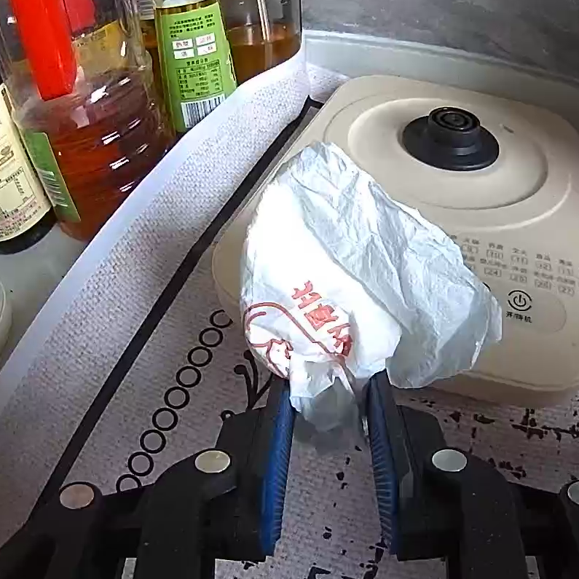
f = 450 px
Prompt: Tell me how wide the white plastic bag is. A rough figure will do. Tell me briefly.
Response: About 5 cm across.

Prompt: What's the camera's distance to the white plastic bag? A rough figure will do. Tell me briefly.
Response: It's about 11 cm away.

